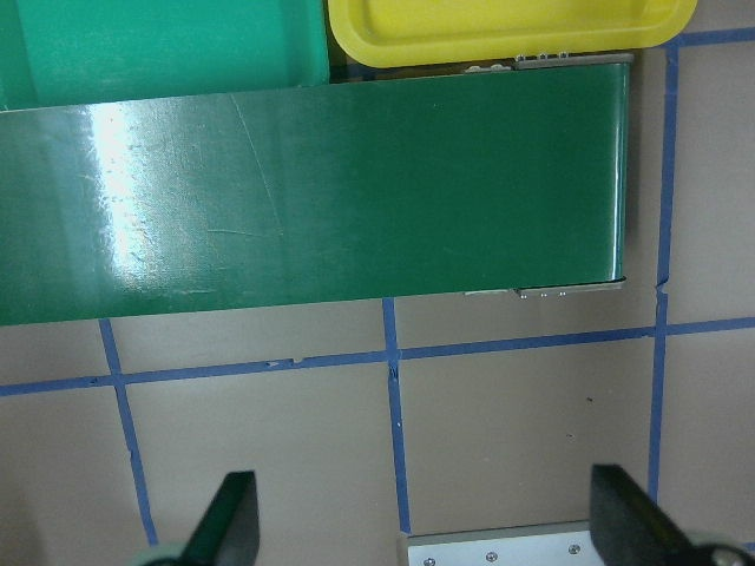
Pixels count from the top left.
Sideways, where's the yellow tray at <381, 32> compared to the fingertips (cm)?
Roughly 1.1 cm to the left for the yellow tray at <381, 32>.
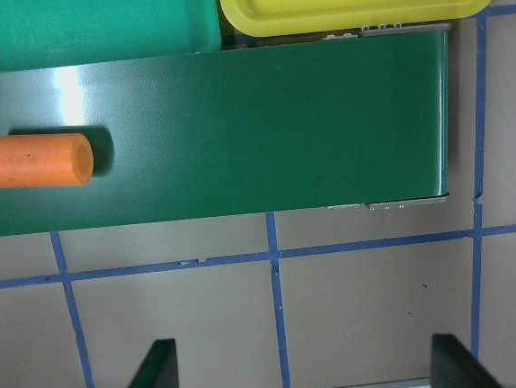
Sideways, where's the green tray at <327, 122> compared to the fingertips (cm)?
Roughly 3.9 cm to the right for the green tray at <327, 122>.
